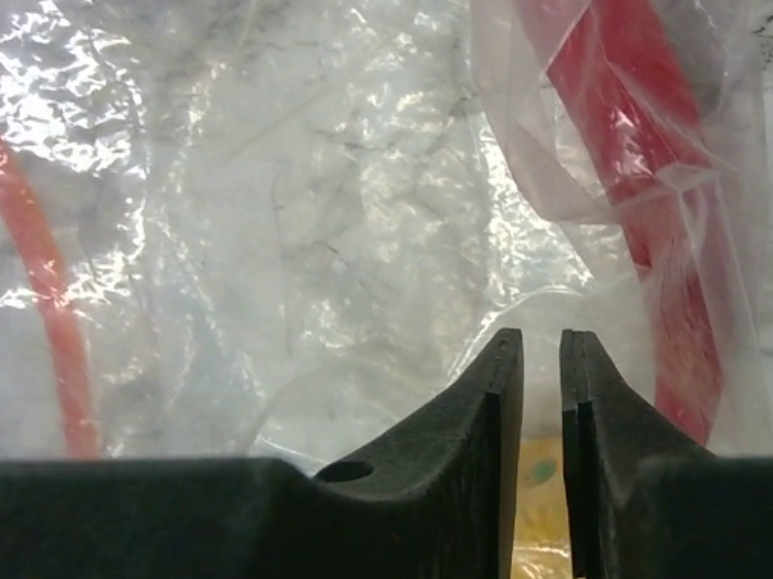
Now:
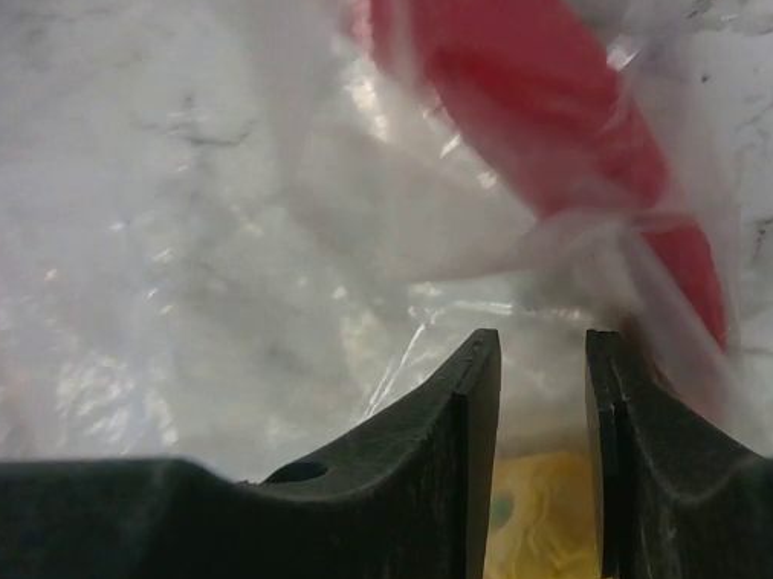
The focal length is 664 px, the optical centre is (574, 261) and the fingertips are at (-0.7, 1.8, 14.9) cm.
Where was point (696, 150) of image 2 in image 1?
[740, 181]
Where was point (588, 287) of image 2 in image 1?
[642, 285]
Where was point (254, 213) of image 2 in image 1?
[382, 207]
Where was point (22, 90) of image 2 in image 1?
[227, 97]
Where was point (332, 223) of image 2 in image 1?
[442, 220]
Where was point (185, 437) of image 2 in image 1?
[276, 400]
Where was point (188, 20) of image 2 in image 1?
[376, 55]
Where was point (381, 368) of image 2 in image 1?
[458, 348]
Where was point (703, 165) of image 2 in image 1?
[743, 193]
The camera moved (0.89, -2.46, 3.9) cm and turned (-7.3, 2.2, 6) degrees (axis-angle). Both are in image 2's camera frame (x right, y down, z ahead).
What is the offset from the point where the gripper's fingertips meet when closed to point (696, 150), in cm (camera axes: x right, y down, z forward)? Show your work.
In image 1: (740, 181)
Lens distortion: small
Without the rotation = (740, 181) rotated by (7.3, -2.2, -6) degrees = (703, 79)
Parallax in y = 79 - 150 = -71 px
Pixels from centre = 79 - 261 = -182 px
Depth = (focal length · move down - pixels from centre · move ahead) / parallax = (664 · (-2.46) - (-182) · 3.9) / (-71) = (-1633.44 - (-709.8)) / (-71) = -923.64 / (-71) = 13.0 cm
Right of the camera = (x - centre x) · depth / focal length = (696 - 574) · 13.0 / 664 = 2.4 cm
Down from the camera = (y - centre y) · depth / focal length = (150 - 261) · 13.0 / 664 = -2.2 cm
Offset = (right, down, depth) - fingertips = (2.4, -2.2, 13.0) - (-0.7, 1.8, 14.9) = (3.1, -4.0, -1.9) cm
If I closed now, would that point be between the fingertips? no
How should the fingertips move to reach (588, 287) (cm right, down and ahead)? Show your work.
In image 1: (642, 285)
Lens distortion: small
Without the rotation = (642, 285) rotated by (7.3, -2.2, -6) degrees = (614, 194)
Parallax in y = 194 - 287 = -93 px
Pixels from centre = 194 - 261 = -67 px
Depth = (focal length · move down - pixels from centre · move ahead) / parallax = (664 · (-2.46) - (-67) · 3.9) / (-93) = (-1633.44 - (-261.3)) / (-93) = -1372.14 / (-93) = 14.8 cm
Right of the camera = (x - centre x) · depth / focal length = (588 - 574) · 14.8 / 664 = 0.3 cm
Down from the camera = (y - centre y) · depth / focal length = (287 - 261) · 14.8 / 664 = 0.6 cm
Offset = (right, down, depth) - fingertips = (0.3, 0.6, 14.8) - (-0.7, 1.8, 14.9) = (1.0, -1.2, -0.1) cm
If I closed now, would that point be between the fingertips? maybe
